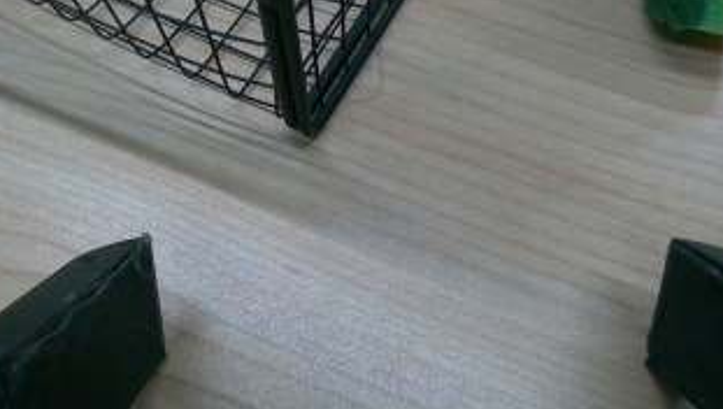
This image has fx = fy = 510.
Find the distance between the surface at (531, 117) and the camera. (in millimetres) Spell it out.
=> one hundred twenty-one millimetres
Distance of the surface at (252, 379) from camera < 48 millimetres? Answer yes or no.
=> no
How far away does the surface at (231, 201) sit from the point where this was shot, in millimetres? Spell it out.
=> one hundred eleven millimetres
Is the surface at (235, 142) more in the foreground than the surface at (549, 393)? Answer yes or no.
=> no
For this image, is the surface at (587, 391) less than 60 millimetres away from the camera? Answer yes or no.
=> no
Distance of the surface at (584, 305) from the lens, in millimetres? Spell it out.
=> ninety-nine millimetres
